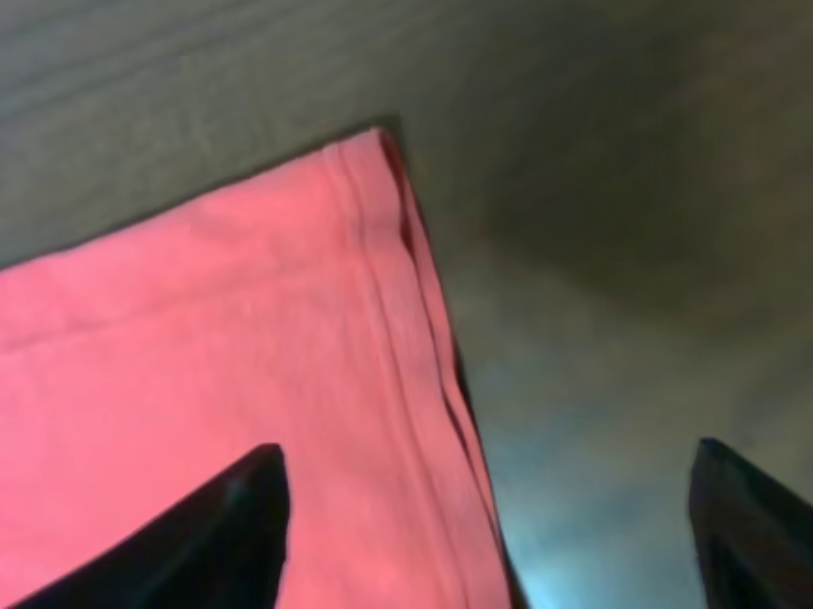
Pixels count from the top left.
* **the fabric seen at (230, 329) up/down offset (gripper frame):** down: 2.7 cm
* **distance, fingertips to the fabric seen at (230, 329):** 12.9 cm
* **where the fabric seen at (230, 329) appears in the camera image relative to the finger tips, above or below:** above
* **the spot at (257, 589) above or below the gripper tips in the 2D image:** below
